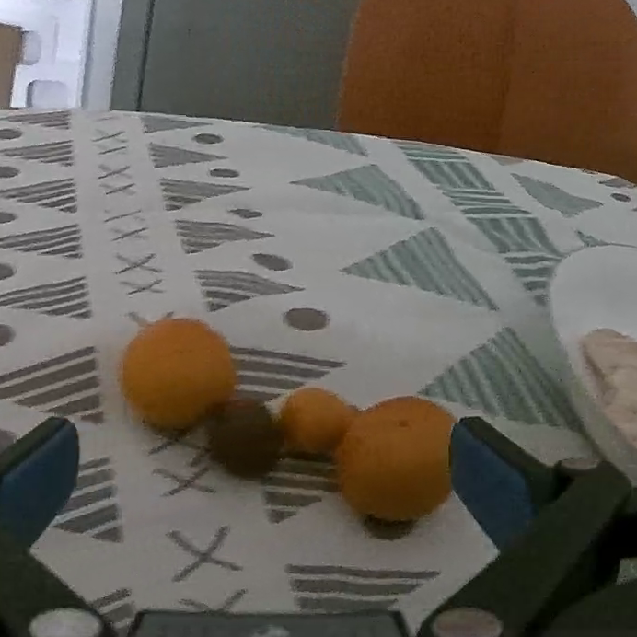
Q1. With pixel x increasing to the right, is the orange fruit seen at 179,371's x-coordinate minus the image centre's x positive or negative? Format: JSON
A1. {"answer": "negative"}

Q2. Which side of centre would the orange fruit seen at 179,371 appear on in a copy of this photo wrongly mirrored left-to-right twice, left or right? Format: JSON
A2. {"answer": "left"}

